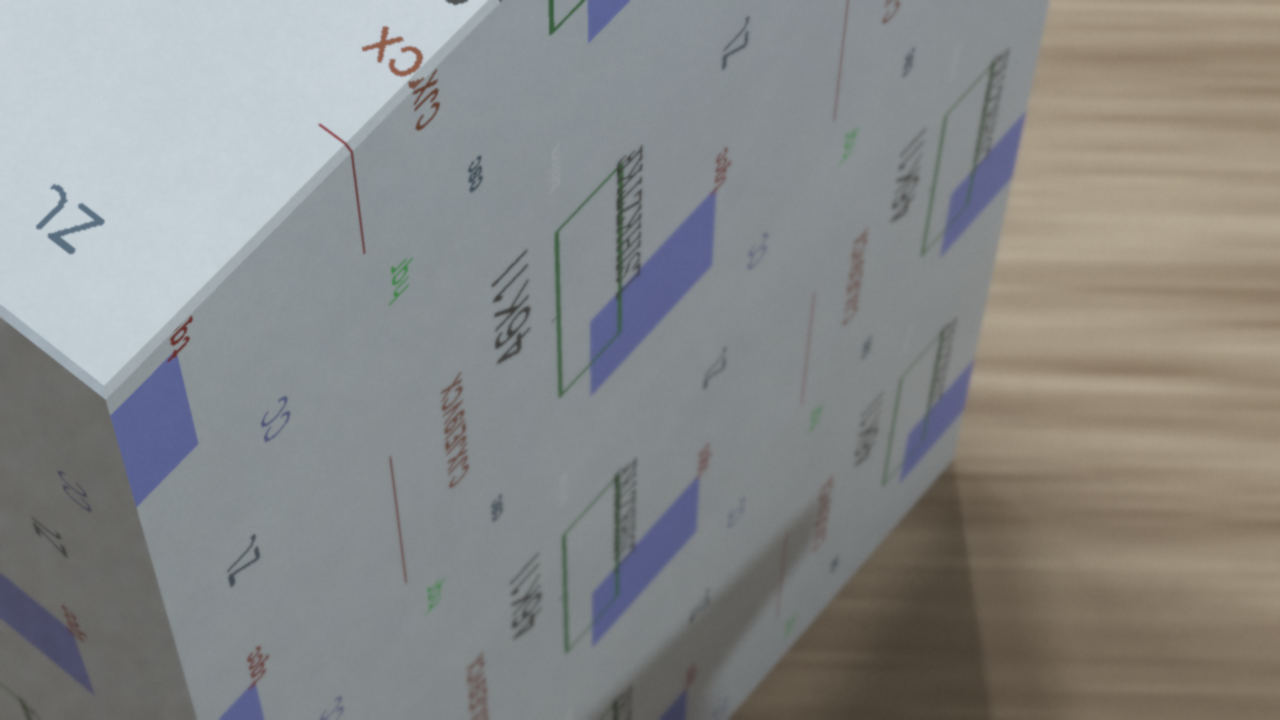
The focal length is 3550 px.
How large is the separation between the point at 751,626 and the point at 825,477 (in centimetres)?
3.8

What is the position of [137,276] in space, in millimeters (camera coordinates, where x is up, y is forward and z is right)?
(8, 350, -49)

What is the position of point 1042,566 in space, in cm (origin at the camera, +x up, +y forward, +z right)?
(-4.0, 68.1, 7.7)

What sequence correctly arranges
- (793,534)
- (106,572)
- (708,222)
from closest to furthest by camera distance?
1. (106,572)
2. (708,222)
3. (793,534)

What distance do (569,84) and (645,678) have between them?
21.4cm

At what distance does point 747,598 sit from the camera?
2.029ft

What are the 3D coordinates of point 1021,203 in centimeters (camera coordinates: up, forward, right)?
(3.2, 71.6, 7.7)

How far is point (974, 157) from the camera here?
56.2 cm

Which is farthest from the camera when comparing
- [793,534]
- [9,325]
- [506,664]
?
[793,534]

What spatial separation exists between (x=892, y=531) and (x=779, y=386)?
14.0 cm

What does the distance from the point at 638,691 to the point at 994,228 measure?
0.324 feet

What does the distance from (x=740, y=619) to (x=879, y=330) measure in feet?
0.231

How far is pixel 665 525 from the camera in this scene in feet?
1.784

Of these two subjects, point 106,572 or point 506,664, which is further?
point 506,664

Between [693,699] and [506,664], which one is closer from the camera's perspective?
[506,664]

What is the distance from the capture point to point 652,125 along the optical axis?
16.81 inches

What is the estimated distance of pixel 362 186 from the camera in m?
0.365

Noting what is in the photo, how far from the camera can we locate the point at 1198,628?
26.58 inches

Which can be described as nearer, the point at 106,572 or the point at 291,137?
the point at 291,137

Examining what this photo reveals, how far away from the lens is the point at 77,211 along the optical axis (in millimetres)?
353

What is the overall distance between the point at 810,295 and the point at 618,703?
0.092m

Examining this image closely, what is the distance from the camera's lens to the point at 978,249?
60.2 centimetres

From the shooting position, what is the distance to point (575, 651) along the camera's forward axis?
545 millimetres
